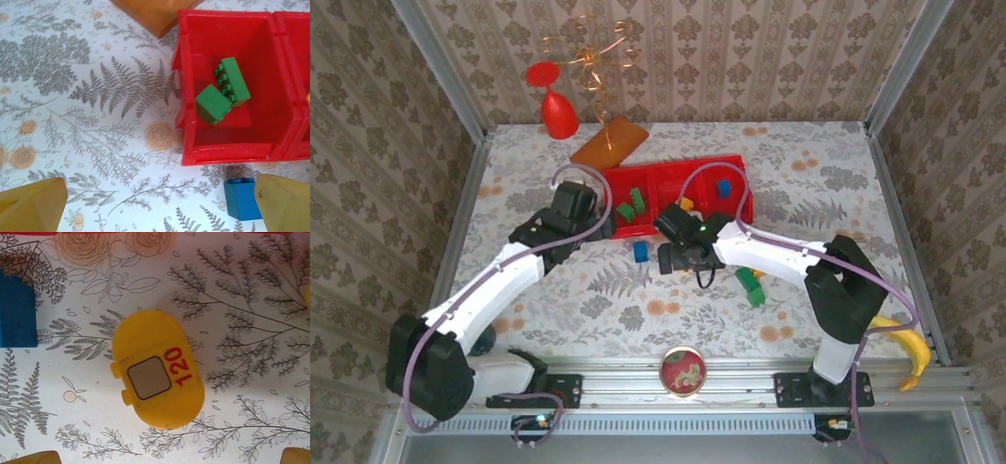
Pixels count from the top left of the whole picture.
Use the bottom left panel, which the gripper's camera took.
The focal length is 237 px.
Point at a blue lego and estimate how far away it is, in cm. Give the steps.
Position in the image: (4, 308)
Edge pixels: (5, 275), (5, 347)
Apparent span = 347 - 275 = 72 px
Actual span ≈ 3.9 cm
Distance = focal length · actual span / apparent span = 237 · 3.9 / 72 = 12.8 cm
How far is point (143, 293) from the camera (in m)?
0.148
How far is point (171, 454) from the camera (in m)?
0.157
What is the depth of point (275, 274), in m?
0.143
